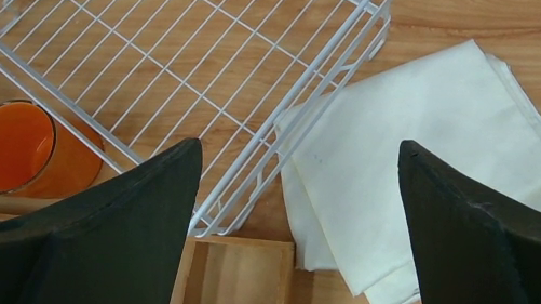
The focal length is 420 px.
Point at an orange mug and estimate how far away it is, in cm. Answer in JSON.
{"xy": [28, 157], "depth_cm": 43.2}
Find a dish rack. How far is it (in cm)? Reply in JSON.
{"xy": [152, 22], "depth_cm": 50.3}
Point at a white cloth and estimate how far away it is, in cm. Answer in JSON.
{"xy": [455, 101], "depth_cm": 41.8}
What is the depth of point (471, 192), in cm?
9.6
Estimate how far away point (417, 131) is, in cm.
41.8
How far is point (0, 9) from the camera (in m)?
0.531
